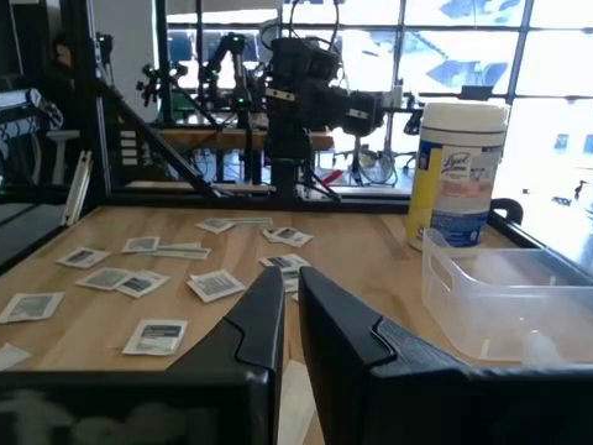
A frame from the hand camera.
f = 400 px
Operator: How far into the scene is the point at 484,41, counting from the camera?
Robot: 415.1 centimeters.
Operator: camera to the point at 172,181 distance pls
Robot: 89.5 centimeters.
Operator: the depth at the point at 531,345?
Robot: 37.8 centimeters.
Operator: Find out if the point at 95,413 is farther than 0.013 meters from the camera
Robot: Yes.
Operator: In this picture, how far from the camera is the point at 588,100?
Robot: 410.4 centimeters.
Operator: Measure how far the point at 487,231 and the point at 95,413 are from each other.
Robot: 75.5 centimeters.
